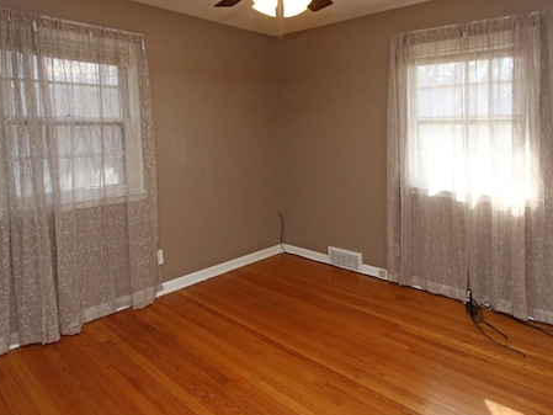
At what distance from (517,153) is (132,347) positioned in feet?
9.96

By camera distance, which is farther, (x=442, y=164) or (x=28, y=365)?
(x=442, y=164)

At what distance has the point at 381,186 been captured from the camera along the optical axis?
389cm

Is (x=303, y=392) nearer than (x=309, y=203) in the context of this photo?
Yes

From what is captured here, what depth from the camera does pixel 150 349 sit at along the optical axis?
2795mm

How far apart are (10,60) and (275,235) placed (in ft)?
10.1

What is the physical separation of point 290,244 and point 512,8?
3097mm

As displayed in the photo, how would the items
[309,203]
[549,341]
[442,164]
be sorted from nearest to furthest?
[549,341]
[442,164]
[309,203]

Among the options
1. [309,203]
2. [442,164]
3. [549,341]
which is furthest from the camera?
[309,203]

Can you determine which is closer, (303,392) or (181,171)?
(303,392)

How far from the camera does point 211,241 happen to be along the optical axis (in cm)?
412

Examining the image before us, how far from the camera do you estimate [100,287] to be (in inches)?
127

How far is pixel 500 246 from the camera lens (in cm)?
314

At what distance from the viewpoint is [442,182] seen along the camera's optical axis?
11.3ft

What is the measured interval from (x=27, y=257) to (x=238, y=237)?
2077 millimetres

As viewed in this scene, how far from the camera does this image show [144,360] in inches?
105

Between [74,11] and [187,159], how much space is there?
147 cm

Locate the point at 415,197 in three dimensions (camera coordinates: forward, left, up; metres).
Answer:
(3.63, -1.24, 0.09)

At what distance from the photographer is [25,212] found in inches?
107

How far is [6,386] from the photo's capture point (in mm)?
2414

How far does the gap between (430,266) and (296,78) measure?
241 centimetres

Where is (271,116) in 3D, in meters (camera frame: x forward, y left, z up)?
(4.62, 0.06, 1.04)

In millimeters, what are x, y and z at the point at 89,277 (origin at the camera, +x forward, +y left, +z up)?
(3128, 1424, -532)
